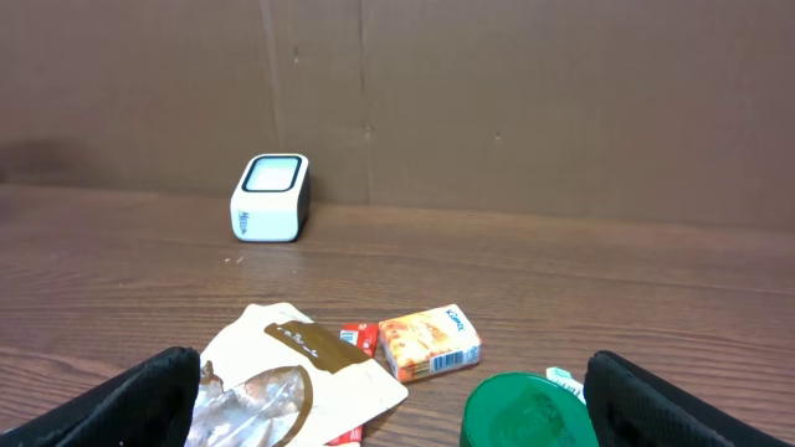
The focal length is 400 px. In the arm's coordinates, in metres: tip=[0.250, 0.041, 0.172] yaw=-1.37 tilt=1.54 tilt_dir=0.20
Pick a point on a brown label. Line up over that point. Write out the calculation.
Brown label: pixel (332, 354)
Going straight down, the gripper lands: below the image
Offset right in the image ≈ -0.051 m
Offset up in the image ≈ 0.166 m
Image right, in the arm's axes = (cos(yaw), sin(yaw)) = (cos(-1.37), sin(-1.37)) = (0.199, -0.980)
Image up, in the arm's axes = (-sin(yaw), cos(yaw)) = (0.980, 0.199)
Move = offset right · image right + offset up · image up = -0.051 · (0.199, -0.980) + 0.166 · (0.980, 0.199) = (0.153, 0.083) m
Goal = tip + move = (0.250, 0.041) + (0.153, 0.083) = (0.403, 0.124) m
Length of the move = √(0.153² + 0.083²) = 0.174 m
Lined up to begin with (within 0.02 m)? 0.174 ≥ 0.02, so no
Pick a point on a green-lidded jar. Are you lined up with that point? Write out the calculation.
Green-lidded jar: pixel (523, 411)
Going straight down, the gripper lands: below the image
Offset right in the image ≈ 0.063 m
Offset up in the image ≈ 0.067 m
Image right, in the arm's axes = (cos(yaw), sin(yaw)) = (cos(-1.37), sin(-1.37)) = (0.199, -0.980)
Image up, in the arm's axes = (-sin(yaw), cos(yaw)) = (0.980, 0.199)
Move = offset right · image right + offset up · image up = 0.063 · (0.199, -0.980) + 0.067 · (0.980, 0.199) = (0.078, -0.048) m
Goal = tip + move = (0.250, 0.041) + (0.078, -0.048) = (0.328, -0.007) m
Length of the move = √(0.078² + (-0.048)²) = 0.092 m
Lined up (within 0.02 m)? 0.092 ≥ 0.02, so no
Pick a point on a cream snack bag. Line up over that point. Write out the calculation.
Cream snack bag: pixel (293, 386)
Going straight down, the gripper lands: below the image
Offset right in the image ≈ -0.072 m
Offset up in the image ≈ 0.129 m
Image right, in the arm's axes = (cos(yaw), sin(yaw)) = (cos(-1.37), sin(-1.37)) = (0.199, -0.980)
Image up, in the arm's axes = (-sin(yaw), cos(yaw)) = (0.980, 0.199)
Move = offset right · image right + offset up · image up = -0.072 · (0.199, -0.980) + 0.129 · (0.980, 0.199) = (0.112, 0.096) m
Goal = tip + move = (0.250, 0.041) + (0.112, 0.096) = (0.362, 0.137) m
Length of the move = √(0.112² + 0.096²) = 0.148 m
Lined up to begin with (within 0.02 m)? 0.148 ≥ 0.02, so no
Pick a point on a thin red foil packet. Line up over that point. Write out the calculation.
Thin red foil packet: pixel (360, 333)
Going straight down, the gripper lands: below the image
Offset right in the image ≈ -0.033 m
Offset up in the image ≈ 0.213 m
Image right, in the arm's axes = (cos(yaw), sin(yaw)) = (cos(-1.37), sin(-1.37)) = (0.199, -0.980)
Image up, in the arm's axes = (-sin(yaw), cos(yaw)) = (0.980, 0.199)
Move = offset right · image right + offset up · image up = -0.033 · (0.199, -0.980) + 0.213 · (0.980, 0.199) = (0.202, 0.075) m
Goal = tip + move = (0.250, 0.041) + (0.202, 0.075) = (0.452, 0.116) m
Length of the move = √(0.202² + 0.075²) = 0.215 m
Lined up to begin with (within 0.02 m)? 0.215 ≥ 0.02, so no
